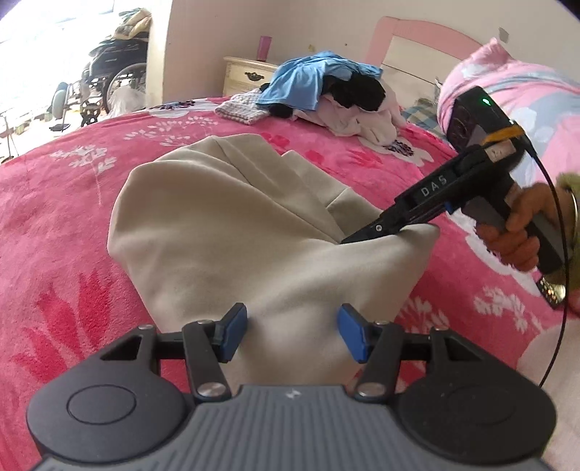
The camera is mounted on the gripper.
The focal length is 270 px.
The distance between the lens and the spot at (397, 50) is 1039 mm.
In this image, the depth of the spot at (357, 299) is roughly 147 mm.
In camera coordinates, the spot at (368, 332) has a depth of 95 mm.
Ranking the spot at (120, 136) and the spot at (129, 245) by depth, the farther comes out as the spot at (120, 136).
The spot at (495, 336) is at a depth of 255 mm.
Judging by eye, the spot at (374, 121) is 672 mm from the camera.
